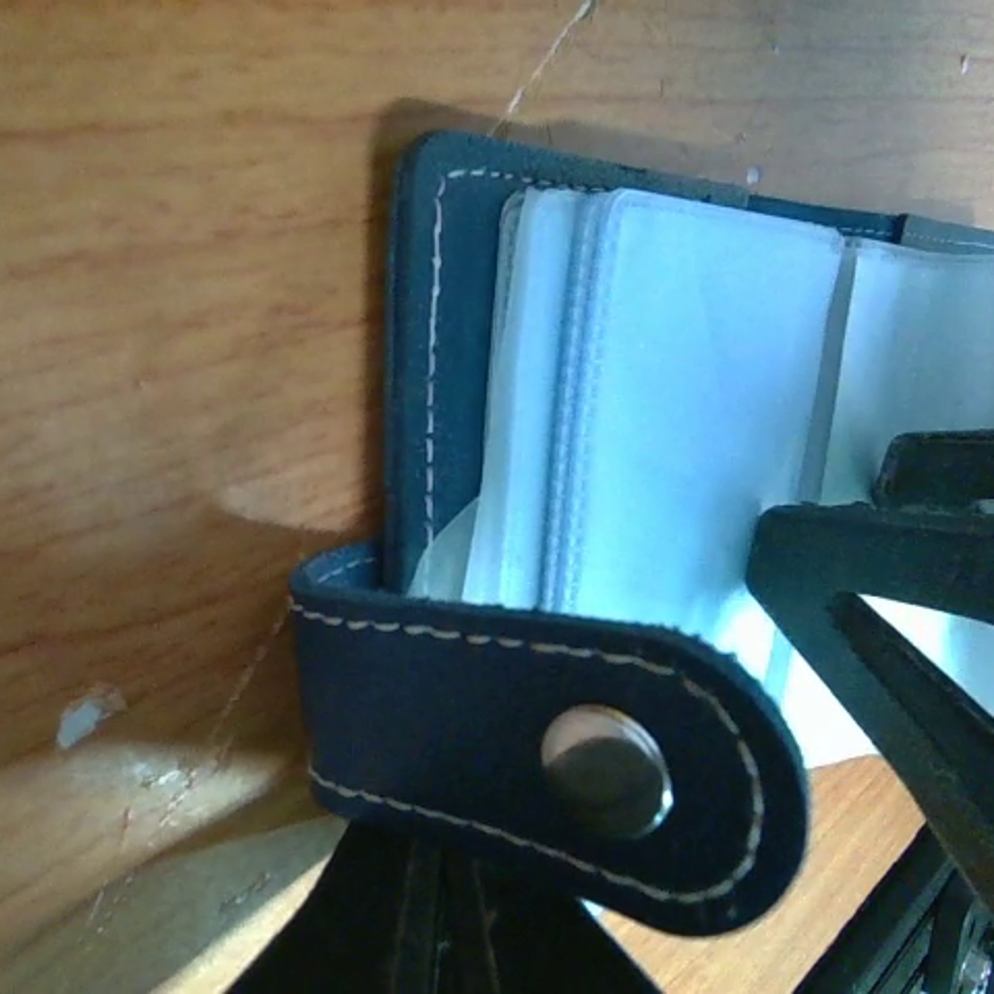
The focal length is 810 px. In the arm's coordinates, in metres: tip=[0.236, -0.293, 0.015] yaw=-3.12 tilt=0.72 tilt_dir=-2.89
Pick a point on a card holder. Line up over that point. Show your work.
Card holder: pixel (435, 698)
Going straight down, the gripper lands at: (404, 771)
Gap right in the picture: about -0.013 m, after correcting for the viewing angle (in raw pixels, the point is right of the landing spot)
Gap up in the picture: about 0.025 m
Picture right, in the arm's axes = (cos(yaw), sin(yaw)) = (cos(-3.12), sin(-3.12)) = (-1.000, -0.022)
Picture up, in the arm's axes = (-sin(yaw), cos(yaw)) = (0.022, -1.000)
Move = gap right * picture right + gap up * picture up = -0.013 * (-1.000, -0.022) + 0.025 * (0.022, -1.000) = (0.014, -0.025) m
New position = tip + move = (0.236, -0.293) + (0.014, -0.025) = (0.250, -0.318) m
Distance to move = sqrt(0.014^2 + (-0.025)^2) = 0.029 m
Already lined up (within 0.02 m)? 0.029 >= 0.02, so no
